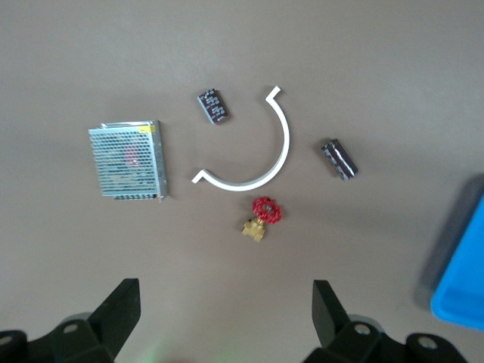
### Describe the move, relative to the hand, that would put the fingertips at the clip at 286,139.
The fingertips need to go 7.3 centimetres right, 10.6 centimetres up and 29.2 centimetres forward.

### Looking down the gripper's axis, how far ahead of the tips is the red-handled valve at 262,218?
29.5 centimetres or so.

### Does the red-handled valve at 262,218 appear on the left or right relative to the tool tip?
My answer: right.

